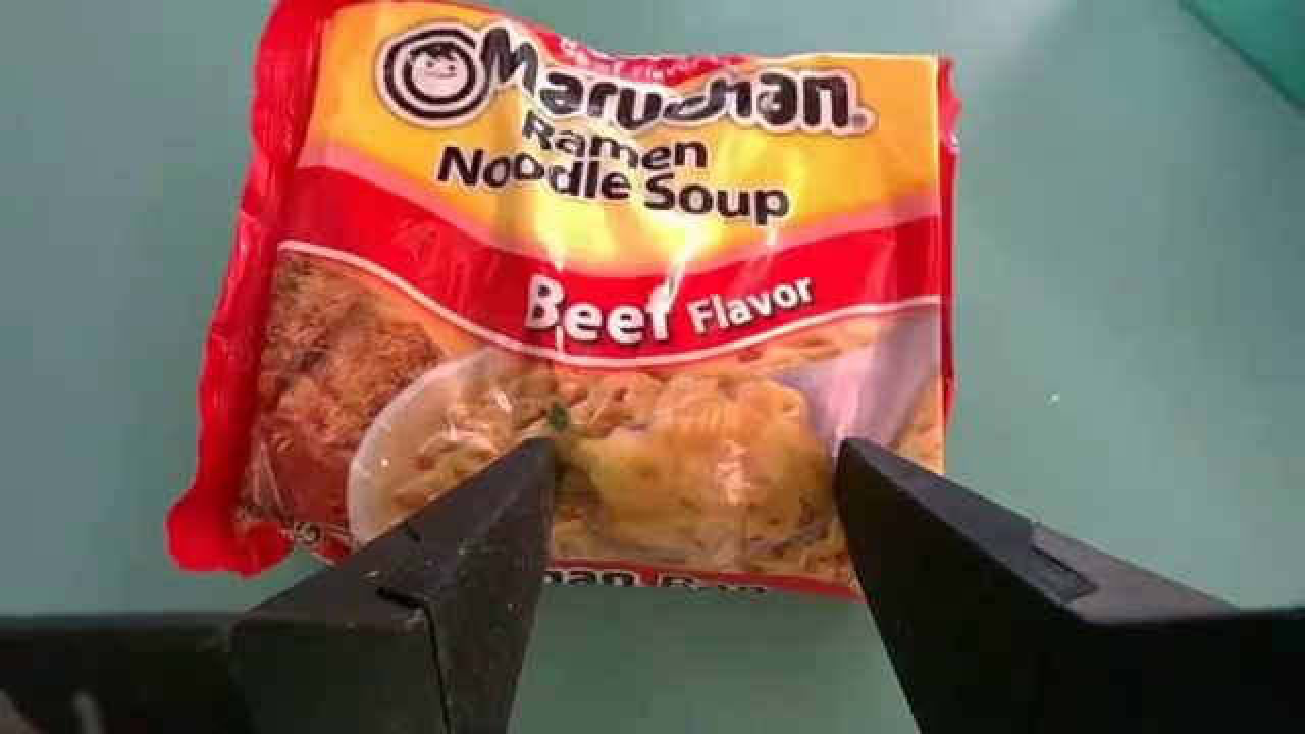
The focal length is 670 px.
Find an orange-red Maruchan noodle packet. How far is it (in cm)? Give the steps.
Position in the image: (586, 247)
Edge pixels: (228, 283), (949, 310)
Apparent size = √((949 - 228)² + (310 - 283)²) = 722 px
Real size ≈ 12.5 cm
Distance from the camera = focal length × real size / apparent size = 670 × 12.5 / 722 = 11.6 cm
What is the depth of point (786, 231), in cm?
12.0
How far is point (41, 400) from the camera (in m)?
0.136
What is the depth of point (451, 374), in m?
0.111
